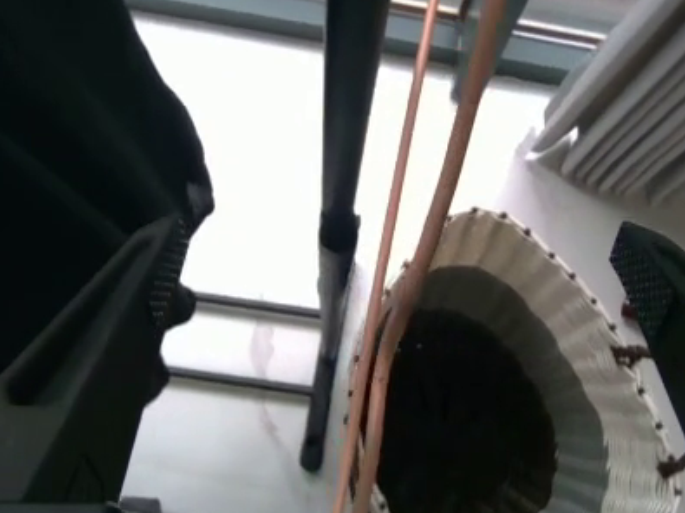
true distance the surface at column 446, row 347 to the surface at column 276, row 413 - 353 mm
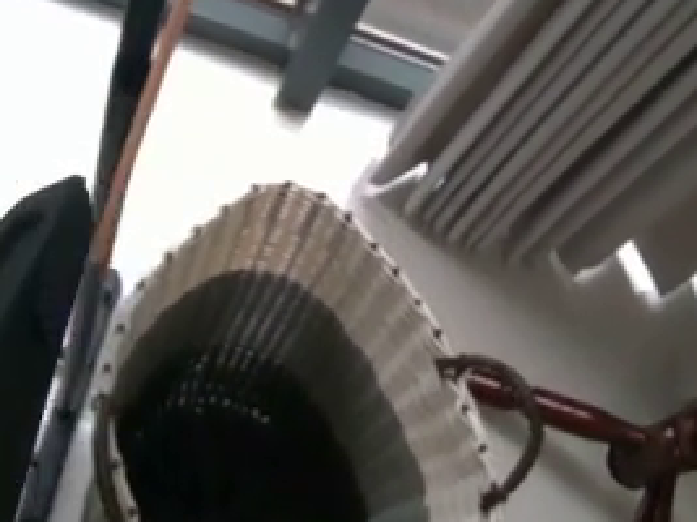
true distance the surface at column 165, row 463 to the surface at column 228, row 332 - 192 mm
